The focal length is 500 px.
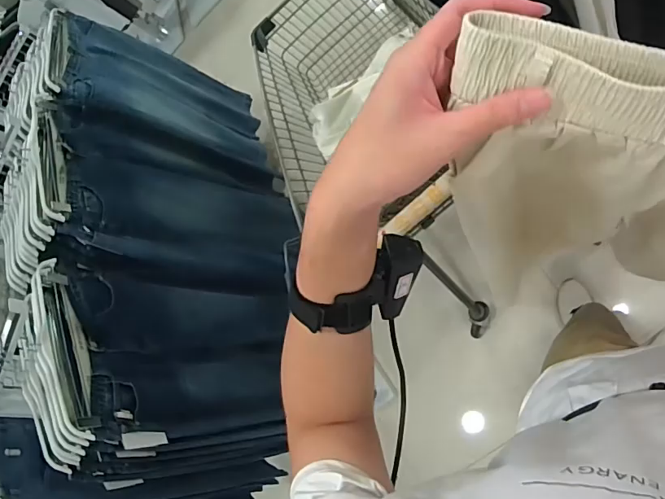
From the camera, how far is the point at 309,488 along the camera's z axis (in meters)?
0.352

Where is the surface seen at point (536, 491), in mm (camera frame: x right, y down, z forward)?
(109, 152, 263)

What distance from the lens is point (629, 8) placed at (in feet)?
1.672

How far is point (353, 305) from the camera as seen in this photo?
363 mm

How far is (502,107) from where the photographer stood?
0.249 m

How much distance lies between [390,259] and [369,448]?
176mm

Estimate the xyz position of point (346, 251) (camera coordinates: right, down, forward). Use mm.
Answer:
(9, 1, 327)

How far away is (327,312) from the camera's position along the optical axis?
1.165 ft

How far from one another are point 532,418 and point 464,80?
436mm

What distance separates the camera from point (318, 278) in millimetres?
338

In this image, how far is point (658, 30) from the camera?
56.1 centimetres

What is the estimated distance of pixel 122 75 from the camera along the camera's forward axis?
145.9cm

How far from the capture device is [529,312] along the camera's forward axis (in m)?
1.428

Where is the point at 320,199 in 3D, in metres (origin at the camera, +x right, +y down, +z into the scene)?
(-0.007, -0.029, 0.306)
